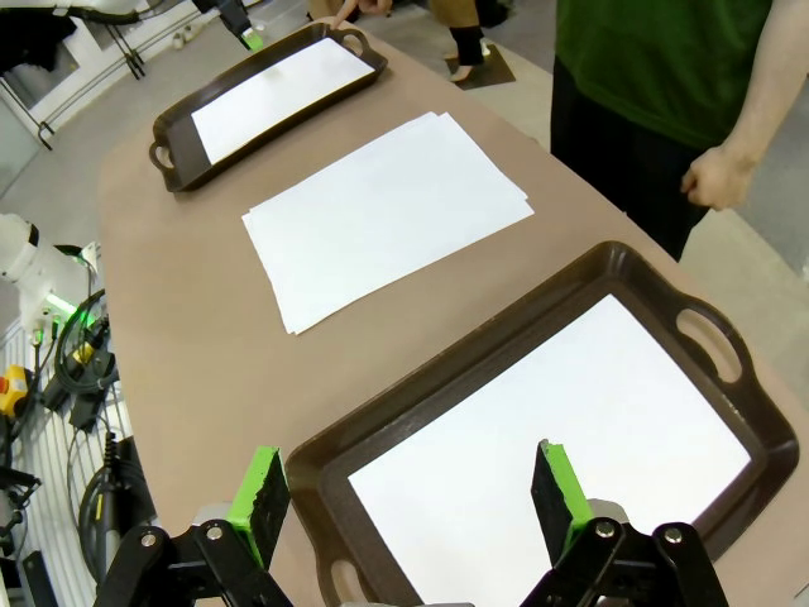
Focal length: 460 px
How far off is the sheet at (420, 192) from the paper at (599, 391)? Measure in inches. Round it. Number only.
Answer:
12
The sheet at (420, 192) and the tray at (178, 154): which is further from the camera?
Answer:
tray
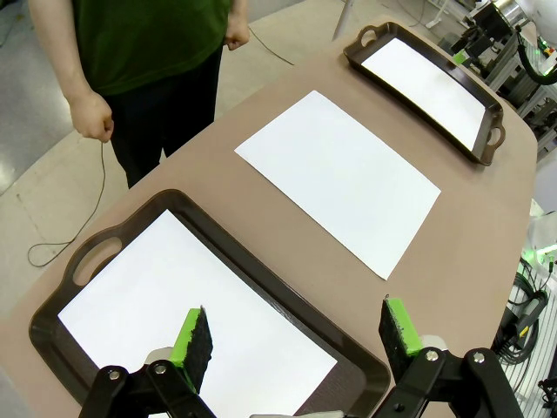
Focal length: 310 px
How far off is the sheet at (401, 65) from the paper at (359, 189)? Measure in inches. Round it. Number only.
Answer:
15
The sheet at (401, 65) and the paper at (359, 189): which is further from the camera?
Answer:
sheet
